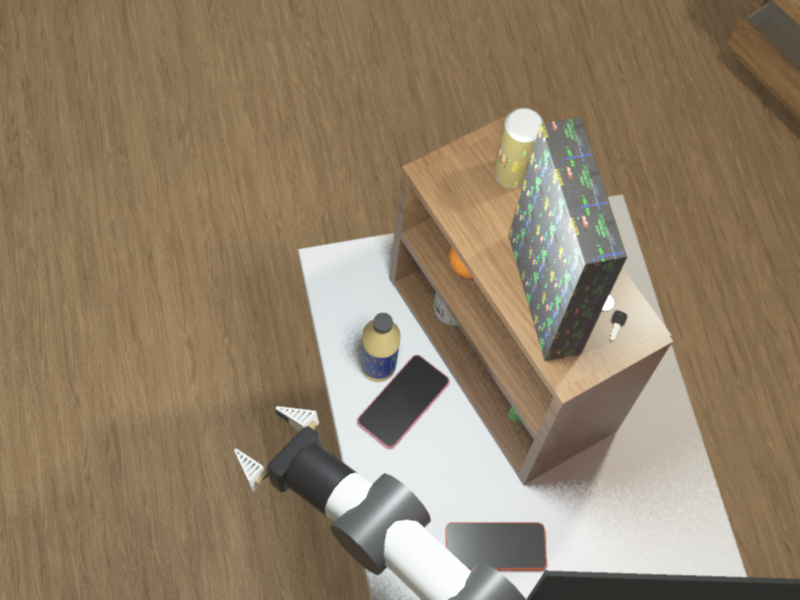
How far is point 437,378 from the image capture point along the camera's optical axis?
2.20 m

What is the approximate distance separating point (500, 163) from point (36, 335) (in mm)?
1462

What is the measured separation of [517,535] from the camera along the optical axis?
2.10 metres

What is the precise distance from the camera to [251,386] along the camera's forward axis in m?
2.97

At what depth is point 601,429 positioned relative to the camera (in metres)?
2.11

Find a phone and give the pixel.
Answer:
[403,401]

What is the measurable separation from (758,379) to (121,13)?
1761mm

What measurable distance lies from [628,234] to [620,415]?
386 millimetres

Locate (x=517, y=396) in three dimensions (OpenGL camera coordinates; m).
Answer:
(0.173, -0.142, -1.998)

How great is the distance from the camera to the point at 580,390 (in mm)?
1817

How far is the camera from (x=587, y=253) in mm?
1570

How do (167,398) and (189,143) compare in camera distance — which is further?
(189,143)

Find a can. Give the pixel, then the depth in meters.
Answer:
[516,146], 1.837 meters

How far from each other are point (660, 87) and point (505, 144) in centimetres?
161.9

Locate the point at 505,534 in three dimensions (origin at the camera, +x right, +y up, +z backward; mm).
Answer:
(163, -362, -2100)

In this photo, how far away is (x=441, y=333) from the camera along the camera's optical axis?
2226mm

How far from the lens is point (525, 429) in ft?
7.10

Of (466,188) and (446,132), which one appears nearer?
(466,188)

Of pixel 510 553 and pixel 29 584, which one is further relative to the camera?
pixel 29 584
